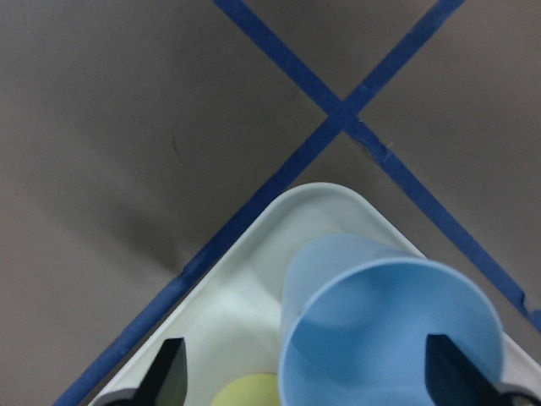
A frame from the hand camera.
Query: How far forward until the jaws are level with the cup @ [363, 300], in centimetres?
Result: 5 cm.
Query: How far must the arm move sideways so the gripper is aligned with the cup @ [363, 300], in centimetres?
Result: Right 3 cm.
